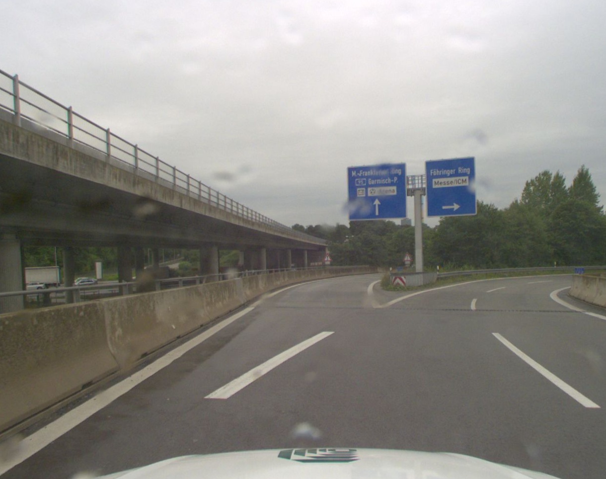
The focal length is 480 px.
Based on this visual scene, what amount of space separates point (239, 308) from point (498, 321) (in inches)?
350

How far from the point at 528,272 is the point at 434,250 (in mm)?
9831

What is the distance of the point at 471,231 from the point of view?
50.3m

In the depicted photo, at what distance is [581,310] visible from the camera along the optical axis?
638 inches

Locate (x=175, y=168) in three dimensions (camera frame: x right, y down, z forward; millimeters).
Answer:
(-5747, -3122, 22167)

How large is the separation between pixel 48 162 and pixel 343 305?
11.5 m

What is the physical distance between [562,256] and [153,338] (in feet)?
197

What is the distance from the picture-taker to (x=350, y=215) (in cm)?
3932

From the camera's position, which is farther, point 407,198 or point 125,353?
point 407,198

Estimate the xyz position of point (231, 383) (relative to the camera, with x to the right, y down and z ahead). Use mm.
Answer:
(-937, 1894, 6329)

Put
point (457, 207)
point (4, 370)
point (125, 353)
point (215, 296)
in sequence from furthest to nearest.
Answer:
point (457, 207) → point (215, 296) → point (125, 353) → point (4, 370)

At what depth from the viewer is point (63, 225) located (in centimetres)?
1901

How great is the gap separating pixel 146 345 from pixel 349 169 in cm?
3261

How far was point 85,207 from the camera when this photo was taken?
20.3m

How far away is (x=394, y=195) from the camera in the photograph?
3815cm

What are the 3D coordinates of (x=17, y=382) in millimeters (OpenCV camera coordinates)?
(-2838, 1414, 4777)

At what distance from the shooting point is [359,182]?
1536 inches

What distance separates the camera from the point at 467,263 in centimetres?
5059

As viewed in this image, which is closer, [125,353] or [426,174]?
[125,353]

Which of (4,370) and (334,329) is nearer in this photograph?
(4,370)

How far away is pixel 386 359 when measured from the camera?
25.3 feet

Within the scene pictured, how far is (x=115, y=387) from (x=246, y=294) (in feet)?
45.7

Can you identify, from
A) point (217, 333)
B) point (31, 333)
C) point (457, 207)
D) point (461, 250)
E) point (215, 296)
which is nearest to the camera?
point (31, 333)
